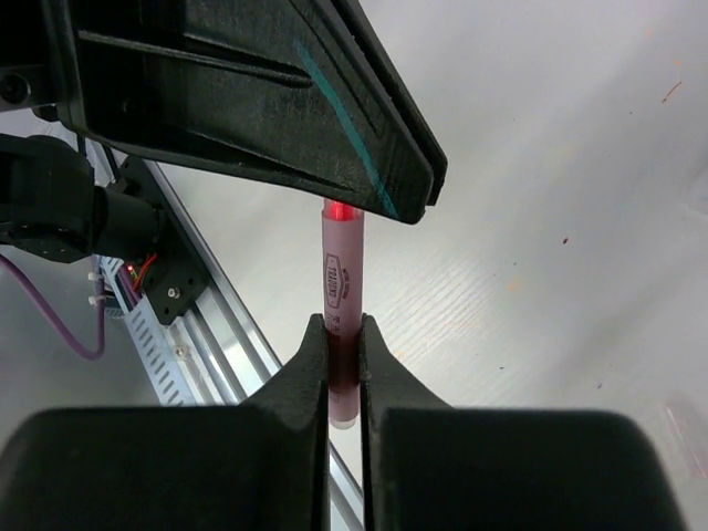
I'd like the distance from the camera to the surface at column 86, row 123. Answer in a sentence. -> It's about 0.10 m away.
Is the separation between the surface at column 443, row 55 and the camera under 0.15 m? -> nope
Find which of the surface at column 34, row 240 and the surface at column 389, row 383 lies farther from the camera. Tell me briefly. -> The surface at column 34, row 240, I'd say.
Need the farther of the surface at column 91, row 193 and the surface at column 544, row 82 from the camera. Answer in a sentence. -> The surface at column 91, row 193 sits farther back.
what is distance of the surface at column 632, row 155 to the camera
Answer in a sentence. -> The surface at column 632, row 155 sits about 0.24 m away.
